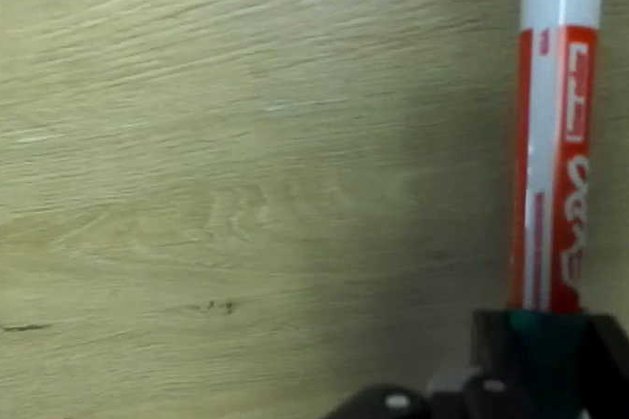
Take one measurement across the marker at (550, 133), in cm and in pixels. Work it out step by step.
True size ≈ 1.6 cm
Edges: (517, 132), (589, 136)
Apparent size = √((589 - 517)² + (136 - 132)²) = 72 px
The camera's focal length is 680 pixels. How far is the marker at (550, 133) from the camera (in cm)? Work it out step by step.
Distance = focal length · true size / apparent size = 680 · 1.6 / 72 = 15.1 cm
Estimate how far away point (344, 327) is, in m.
0.402
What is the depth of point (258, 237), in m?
0.368
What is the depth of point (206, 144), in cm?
34.3
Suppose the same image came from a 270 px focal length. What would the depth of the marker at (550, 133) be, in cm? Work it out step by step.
Distance = focal length · true size / apparent size = 270 · 1.6 / 72 = 6.0 cm
